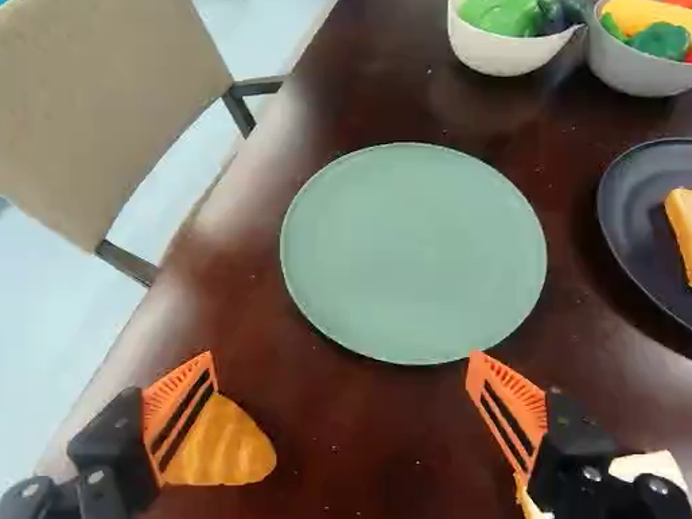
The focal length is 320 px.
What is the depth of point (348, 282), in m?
0.317
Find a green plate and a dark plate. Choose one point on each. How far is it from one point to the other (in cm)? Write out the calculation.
Green plate: at (413, 248), depth ≈ 32.8 cm
Dark plate: at (634, 184), depth ≈ 33.9 cm
Difference across the image ≈ 25.3 cm
Depth difference = 33.9 − 32.8 = 1.1 cm
Total distance = √(difference across the image² + depth difference²) = √(25.3² + 1.1²) = 25.3 cm
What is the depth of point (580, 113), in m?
0.401
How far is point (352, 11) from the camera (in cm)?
53.7
